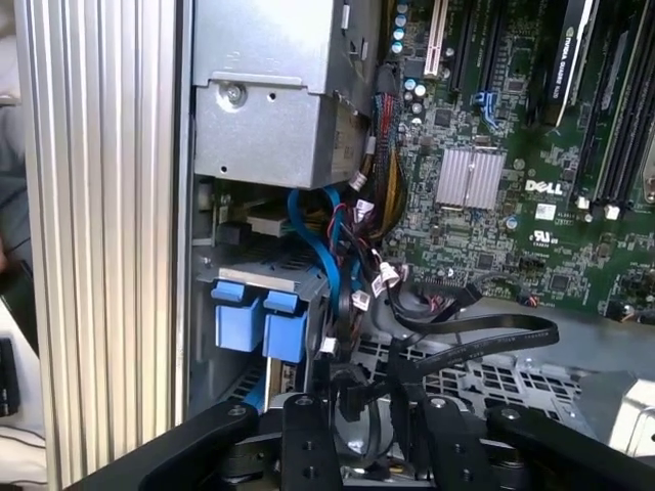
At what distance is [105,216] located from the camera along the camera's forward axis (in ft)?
1.370

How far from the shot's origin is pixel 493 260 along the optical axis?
0.320 m

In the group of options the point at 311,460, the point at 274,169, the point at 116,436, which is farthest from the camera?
the point at 116,436

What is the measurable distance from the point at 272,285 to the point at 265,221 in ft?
0.207

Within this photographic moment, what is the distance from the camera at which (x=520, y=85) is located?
28.9 cm

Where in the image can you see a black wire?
[484,347]

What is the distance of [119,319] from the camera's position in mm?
437

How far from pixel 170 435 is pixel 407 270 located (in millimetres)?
261

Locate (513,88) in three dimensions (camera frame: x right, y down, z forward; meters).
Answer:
(0.134, -0.117, 0.290)

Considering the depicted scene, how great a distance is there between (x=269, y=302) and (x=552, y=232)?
225 millimetres

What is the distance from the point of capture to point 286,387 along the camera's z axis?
0.235 metres

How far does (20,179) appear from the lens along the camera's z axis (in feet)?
2.247

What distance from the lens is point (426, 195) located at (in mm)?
320

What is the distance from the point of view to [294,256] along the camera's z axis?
0.264 meters

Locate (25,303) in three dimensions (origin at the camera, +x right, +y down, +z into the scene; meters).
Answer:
(-0.460, 0.081, 0.606)

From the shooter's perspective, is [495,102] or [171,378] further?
[495,102]

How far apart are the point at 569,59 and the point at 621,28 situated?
7.8 cm

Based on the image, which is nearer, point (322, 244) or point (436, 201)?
point (322, 244)
